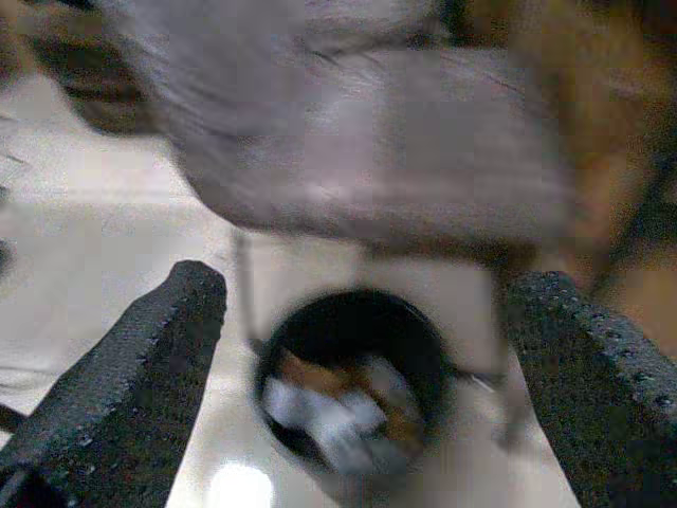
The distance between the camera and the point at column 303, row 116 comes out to 58.4 cm.
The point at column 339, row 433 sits 64.4 cm from the camera.
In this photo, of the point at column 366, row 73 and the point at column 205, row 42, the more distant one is the point at column 366, row 73.
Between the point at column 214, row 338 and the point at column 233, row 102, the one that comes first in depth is the point at column 214, row 338.
